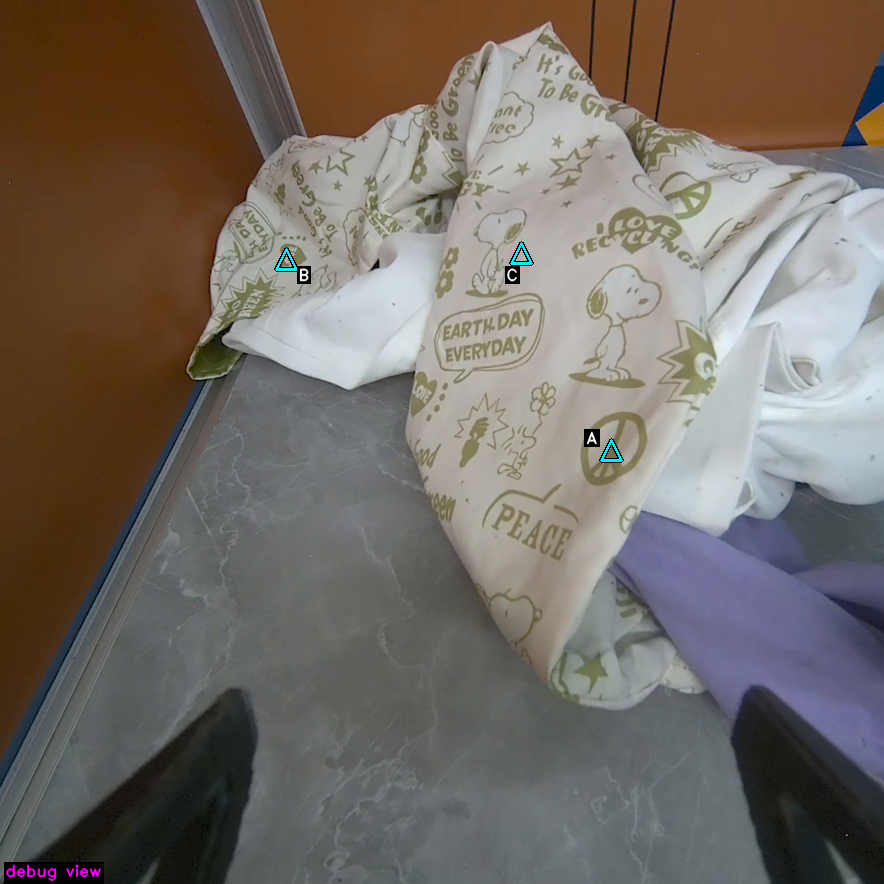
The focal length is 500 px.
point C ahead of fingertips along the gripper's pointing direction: 21 centimetres
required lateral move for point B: left
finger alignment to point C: 1 centimetre right; 5 centimetres up
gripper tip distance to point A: 12 centimetres
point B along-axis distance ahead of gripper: 41 centimetres
